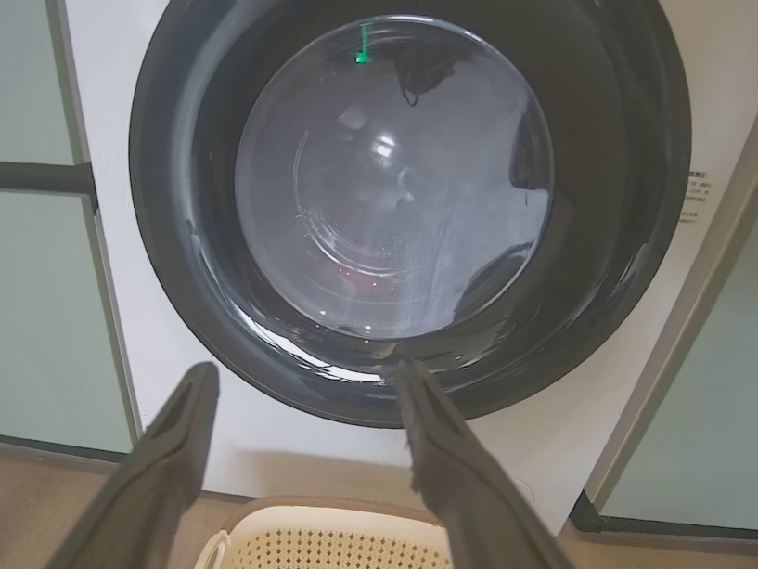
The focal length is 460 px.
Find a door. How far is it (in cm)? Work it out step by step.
Pixel: (413, 186)
Endpoints: (136, 213), (677, 213)
Size in pixels = 677 − 136 = 541 px
Physical size ≈ 46.9 cm
Depth = focal length × physical size ÷ size in pixels = 460 × 46.9 ÷ 541 = 39.9 cm
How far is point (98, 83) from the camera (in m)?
0.409
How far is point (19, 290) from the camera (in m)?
0.553
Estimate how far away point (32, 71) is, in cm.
41.4
